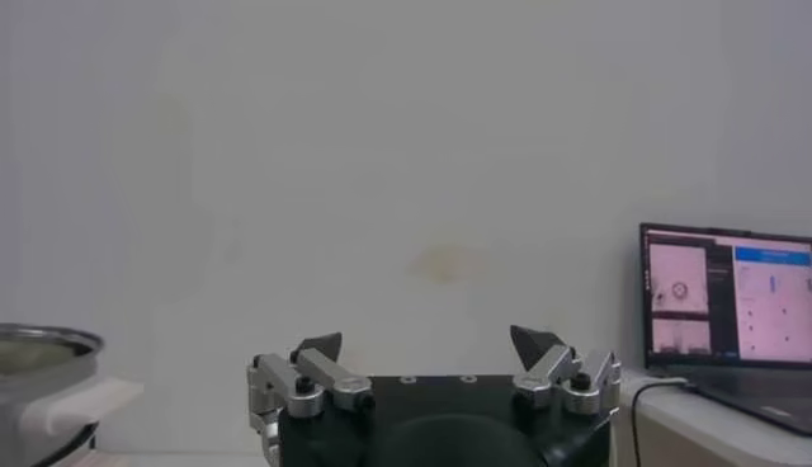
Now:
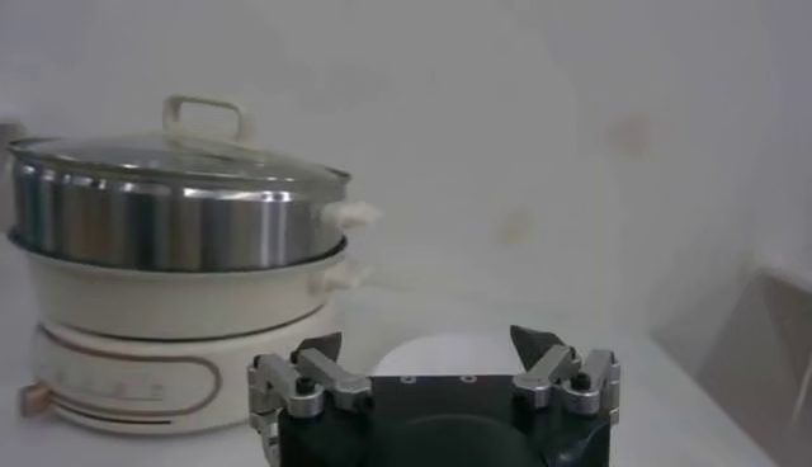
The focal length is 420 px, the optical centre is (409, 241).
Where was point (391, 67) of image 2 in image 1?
[198, 205]
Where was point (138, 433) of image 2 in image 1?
out of view
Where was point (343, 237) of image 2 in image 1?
[84, 428]
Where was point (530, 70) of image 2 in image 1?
[340, 204]
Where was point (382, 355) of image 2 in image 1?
out of view
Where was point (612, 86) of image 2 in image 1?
[416, 217]
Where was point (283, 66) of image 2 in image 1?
[69, 206]
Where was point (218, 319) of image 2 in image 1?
out of view
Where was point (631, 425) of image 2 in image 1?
out of view
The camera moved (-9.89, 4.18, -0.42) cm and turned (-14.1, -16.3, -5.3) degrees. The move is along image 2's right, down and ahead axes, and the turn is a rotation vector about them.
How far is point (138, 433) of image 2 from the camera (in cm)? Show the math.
Match in image 1: out of view, so can't triangulate
Depth by eye ≈ 33.3 cm
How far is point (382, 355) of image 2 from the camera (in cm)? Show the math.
Match in image 1: out of view, so can't triangulate
Depth by eye ≈ 52.2 cm
